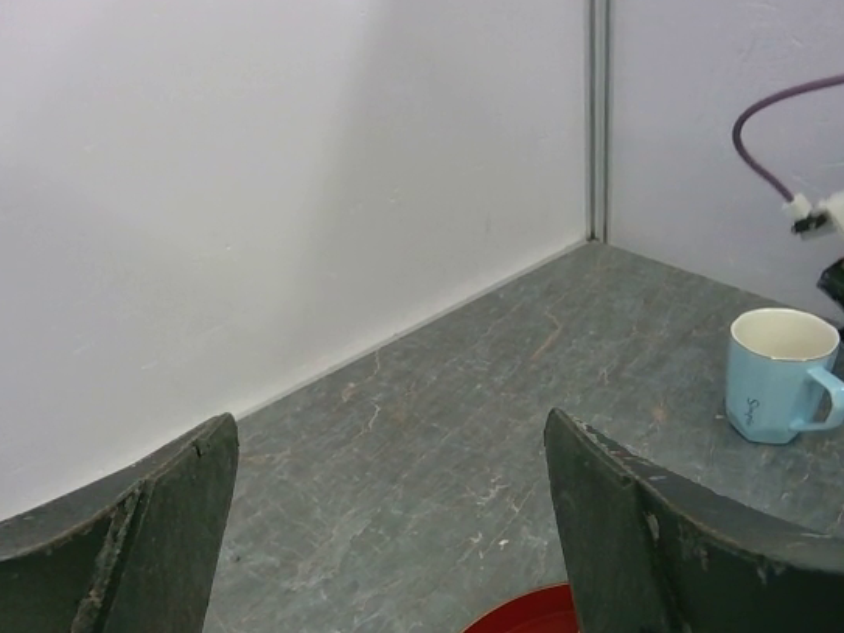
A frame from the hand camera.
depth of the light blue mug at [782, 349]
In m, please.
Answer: about 0.554 meters
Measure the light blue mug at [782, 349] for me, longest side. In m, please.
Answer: about 0.121 meters
